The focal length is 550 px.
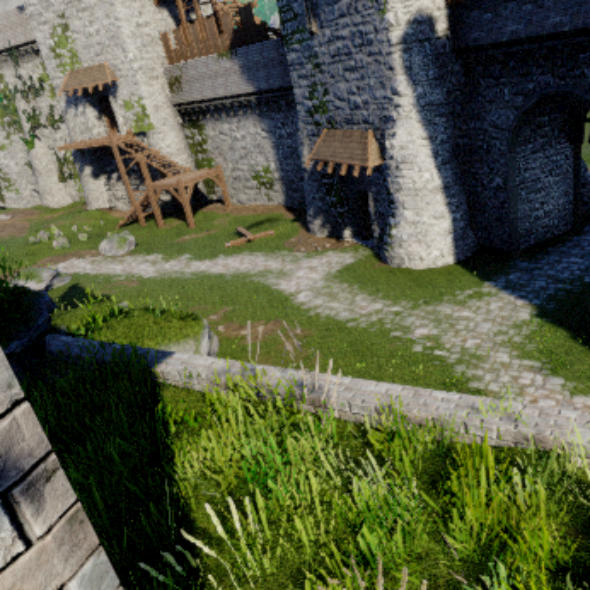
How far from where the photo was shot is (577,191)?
23586mm

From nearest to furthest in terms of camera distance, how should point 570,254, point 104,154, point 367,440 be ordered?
point 367,440 < point 570,254 < point 104,154

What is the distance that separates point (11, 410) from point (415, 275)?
881 inches

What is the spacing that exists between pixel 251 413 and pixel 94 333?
29.7 ft

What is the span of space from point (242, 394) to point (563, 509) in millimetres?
4079

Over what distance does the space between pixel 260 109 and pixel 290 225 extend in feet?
26.4

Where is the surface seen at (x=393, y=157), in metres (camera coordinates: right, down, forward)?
(4.22, -5.71, 22.72)

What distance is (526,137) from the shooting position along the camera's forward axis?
21.4 meters

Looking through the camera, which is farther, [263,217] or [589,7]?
[263,217]

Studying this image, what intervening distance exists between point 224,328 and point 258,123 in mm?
19313

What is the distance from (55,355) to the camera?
1042 cm

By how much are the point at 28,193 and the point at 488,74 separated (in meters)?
51.7

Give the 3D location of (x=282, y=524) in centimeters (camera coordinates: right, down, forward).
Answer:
(-9, 213, 502)

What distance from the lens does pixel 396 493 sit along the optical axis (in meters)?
4.77

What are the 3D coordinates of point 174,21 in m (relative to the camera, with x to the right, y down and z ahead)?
(-8.59, -20.24, 42.61)

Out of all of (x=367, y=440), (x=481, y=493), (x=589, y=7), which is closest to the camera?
(x=481, y=493)

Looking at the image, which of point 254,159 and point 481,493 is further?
point 254,159

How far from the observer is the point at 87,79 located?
140ft

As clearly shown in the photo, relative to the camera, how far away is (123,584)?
15.9ft

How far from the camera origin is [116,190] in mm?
46920

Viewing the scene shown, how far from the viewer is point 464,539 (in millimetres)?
4210

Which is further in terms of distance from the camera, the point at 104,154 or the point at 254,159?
the point at 104,154

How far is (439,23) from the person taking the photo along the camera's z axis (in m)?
21.4
